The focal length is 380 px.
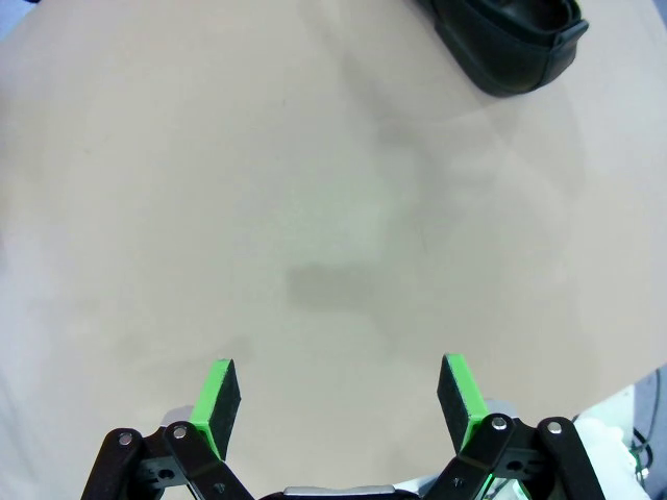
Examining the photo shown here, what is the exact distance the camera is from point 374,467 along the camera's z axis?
0.301 metres

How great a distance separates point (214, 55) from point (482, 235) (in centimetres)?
24.3

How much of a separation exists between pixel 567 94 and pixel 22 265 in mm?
525

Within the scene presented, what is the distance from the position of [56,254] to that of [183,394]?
179 mm

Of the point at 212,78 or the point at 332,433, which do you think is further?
the point at 332,433

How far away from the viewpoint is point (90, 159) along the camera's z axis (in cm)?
27.1

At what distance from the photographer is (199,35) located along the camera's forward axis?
0.247 metres

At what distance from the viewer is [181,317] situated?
0.945 feet

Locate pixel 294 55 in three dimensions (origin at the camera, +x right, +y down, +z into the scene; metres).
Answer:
(-0.028, -0.147, 0.246)

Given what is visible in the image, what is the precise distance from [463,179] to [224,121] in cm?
17.9

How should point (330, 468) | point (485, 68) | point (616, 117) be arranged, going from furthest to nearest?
1. point (330, 468)
2. point (616, 117)
3. point (485, 68)

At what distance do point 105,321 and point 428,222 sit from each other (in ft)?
0.947

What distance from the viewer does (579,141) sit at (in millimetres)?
239

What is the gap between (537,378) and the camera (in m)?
0.275

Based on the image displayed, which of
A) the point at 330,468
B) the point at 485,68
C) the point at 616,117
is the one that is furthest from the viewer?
the point at 330,468

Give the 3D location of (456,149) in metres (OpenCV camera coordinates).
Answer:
(0.088, -0.077, 0.250)

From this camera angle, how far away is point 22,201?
0.929 ft

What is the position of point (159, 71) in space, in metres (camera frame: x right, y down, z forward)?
(-0.139, -0.150, 0.254)

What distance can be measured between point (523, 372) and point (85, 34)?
491 mm

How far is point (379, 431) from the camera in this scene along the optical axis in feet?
0.964

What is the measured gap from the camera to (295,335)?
0.929ft

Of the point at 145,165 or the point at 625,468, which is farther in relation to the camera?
the point at 625,468

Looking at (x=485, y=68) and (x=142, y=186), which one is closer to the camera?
(x=485, y=68)
